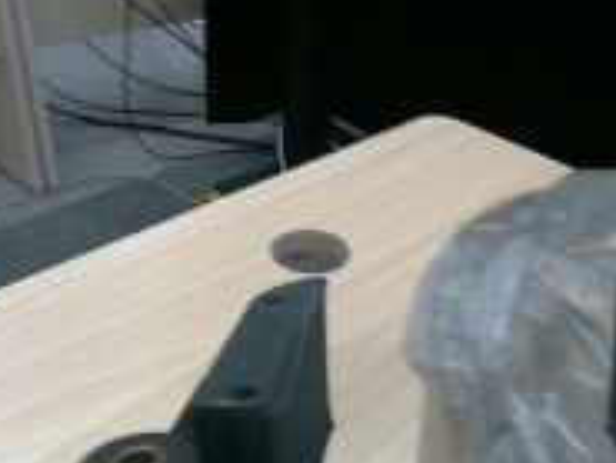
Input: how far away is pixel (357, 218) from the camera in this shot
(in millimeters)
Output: Depth: 503 mm.
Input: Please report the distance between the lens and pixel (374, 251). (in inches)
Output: 18.5 in.
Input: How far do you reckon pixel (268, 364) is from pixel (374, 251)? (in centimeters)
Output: Around 39.3 cm.
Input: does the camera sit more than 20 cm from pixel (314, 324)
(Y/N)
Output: N
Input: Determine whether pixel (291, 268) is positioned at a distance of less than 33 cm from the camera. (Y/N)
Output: N
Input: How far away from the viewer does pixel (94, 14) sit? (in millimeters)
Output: Pixel (94, 14) sits about 1632 mm away.
